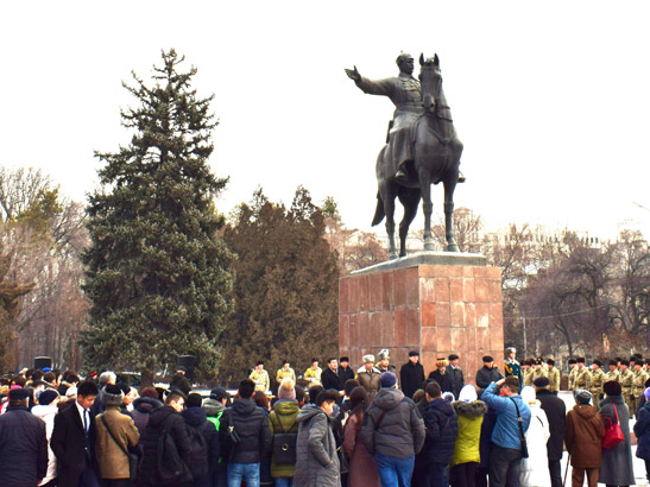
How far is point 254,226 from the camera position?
4066 centimetres

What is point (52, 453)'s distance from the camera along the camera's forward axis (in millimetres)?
7884

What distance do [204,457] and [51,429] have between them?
5.80ft

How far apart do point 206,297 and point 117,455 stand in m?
23.6

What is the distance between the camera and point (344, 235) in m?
56.3

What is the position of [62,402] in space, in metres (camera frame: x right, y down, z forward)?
(-2.84, 1.72, 8.49)

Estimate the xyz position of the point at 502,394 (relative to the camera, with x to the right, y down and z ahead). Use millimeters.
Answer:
(1954, 1672, 8628)

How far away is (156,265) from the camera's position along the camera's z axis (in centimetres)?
3104

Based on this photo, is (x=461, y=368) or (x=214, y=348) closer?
(x=461, y=368)

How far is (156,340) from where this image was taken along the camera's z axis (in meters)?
30.0

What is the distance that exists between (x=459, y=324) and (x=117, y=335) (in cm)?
1932

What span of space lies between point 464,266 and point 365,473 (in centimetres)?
620

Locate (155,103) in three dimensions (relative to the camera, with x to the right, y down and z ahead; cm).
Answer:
(-690, -567, 3202)

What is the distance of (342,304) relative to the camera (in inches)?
623

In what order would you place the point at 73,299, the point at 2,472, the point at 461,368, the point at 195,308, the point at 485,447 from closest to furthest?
1. the point at 2,472
2. the point at 485,447
3. the point at 461,368
4. the point at 195,308
5. the point at 73,299

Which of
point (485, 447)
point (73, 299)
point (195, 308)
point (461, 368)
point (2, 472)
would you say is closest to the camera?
point (2, 472)

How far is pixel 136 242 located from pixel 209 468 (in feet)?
77.2

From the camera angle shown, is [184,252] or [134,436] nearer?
[134,436]

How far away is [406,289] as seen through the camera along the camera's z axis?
44.0 ft

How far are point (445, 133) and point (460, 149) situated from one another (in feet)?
1.42

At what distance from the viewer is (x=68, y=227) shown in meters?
51.9

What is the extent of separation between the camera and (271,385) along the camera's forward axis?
3778 centimetres
